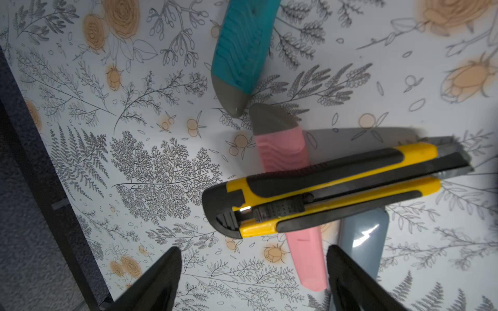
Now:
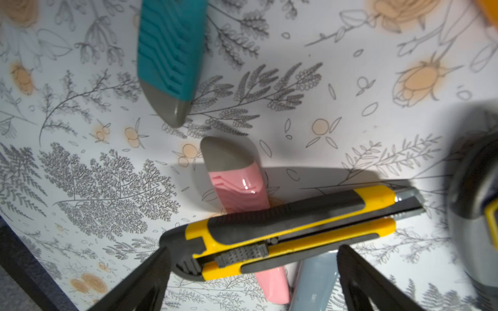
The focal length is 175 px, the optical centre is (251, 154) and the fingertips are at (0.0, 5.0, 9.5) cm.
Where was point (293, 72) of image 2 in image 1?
[344, 71]
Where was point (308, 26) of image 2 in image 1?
[360, 32]
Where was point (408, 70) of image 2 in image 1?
[456, 69]
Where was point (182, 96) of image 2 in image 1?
[245, 89]
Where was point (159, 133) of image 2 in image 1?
[217, 124]
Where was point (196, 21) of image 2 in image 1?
[267, 28]
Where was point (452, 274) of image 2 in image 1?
out of view
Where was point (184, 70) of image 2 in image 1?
[251, 68]
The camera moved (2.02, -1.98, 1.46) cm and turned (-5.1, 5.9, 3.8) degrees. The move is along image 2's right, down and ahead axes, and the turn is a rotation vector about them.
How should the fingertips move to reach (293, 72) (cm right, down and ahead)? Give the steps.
Same point in image 1: (344, 71)
Lens distortion: small
Corrected for the turn = (344, 71) rotated by (5.1, -5.9, -3.8) degrees = (320, 50)
Disparity in x = 320 − 293 = 27 px
Pixels from centre = 320 − 251 = 69 px
Depth = (focal length × move right − pixels from centre × move ahead) / disparity = (175 × 2.02 − 69 × 1.46) / 27 = (353.5 − 100.74) / 27 = 252.76 / 27 = 9.4 cm
Right of the camera ≈ 2.2 cm
Down from the camera ≈ -4.1 cm
From the fingertips = (right, down, depth) − fingertips = (2.2, -4.1, 9.4) − (0.0, 5.0, 9.5) = (2.2, -9.1, -0.1) cm
Would closing now pinch that exact spot? no
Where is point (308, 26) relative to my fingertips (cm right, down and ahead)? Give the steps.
Same point in image 1: (360, 32)
Lens distortion: small
Corrected for the turn = (360, 32) rotated by (5.1, -5.9, -3.8) degrees = (334, 8)
Disparity in x = 334 − 308 = 26 px
Pixels from centre = 334 − 251 = 83 px
Depth = (focal length × move right − pixels from centre × move ahead) / disparity = (175 × 2.02 − 83 × 1.46) / 26 = (353.5 − 121.18) / 26 = 232.32 / 26 = 8.9 cm
Right of the camera ≈ 2.9 cm
Down from the camera ≈ -6.2 cm
From the fingertips = (right, down, depth) − fingertips = (2.9, -6.2, 8.9) − (0.0, 5.0, 9.5) = (2.9, -11.2, -0.6) cm
Would closing now pinch that exact spot? no
